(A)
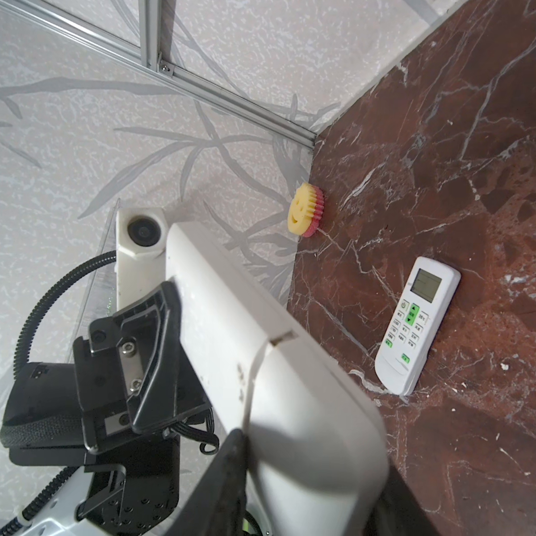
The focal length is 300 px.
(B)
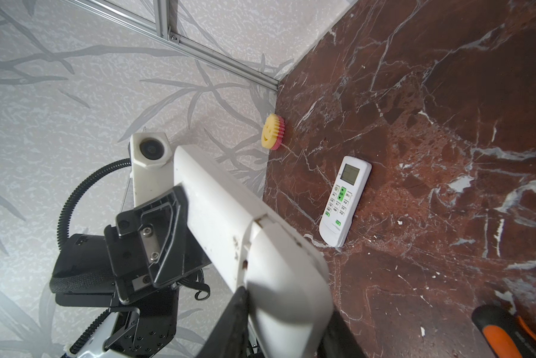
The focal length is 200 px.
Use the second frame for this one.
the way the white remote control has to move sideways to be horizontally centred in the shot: left.
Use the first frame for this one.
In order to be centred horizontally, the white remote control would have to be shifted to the left.
